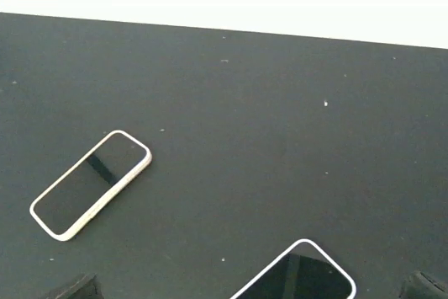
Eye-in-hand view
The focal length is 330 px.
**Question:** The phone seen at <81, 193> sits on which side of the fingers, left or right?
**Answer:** Left.

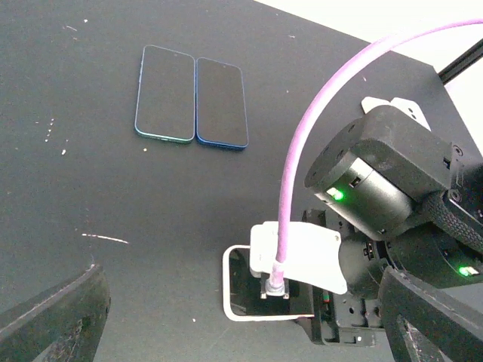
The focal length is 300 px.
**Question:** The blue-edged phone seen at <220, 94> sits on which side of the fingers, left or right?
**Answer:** Left.

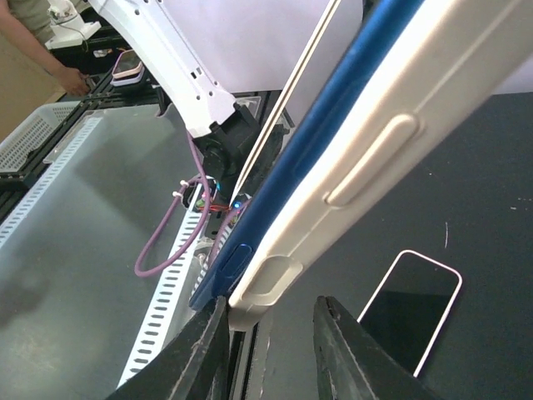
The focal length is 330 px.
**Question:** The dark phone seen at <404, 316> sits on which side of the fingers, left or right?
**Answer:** Right.

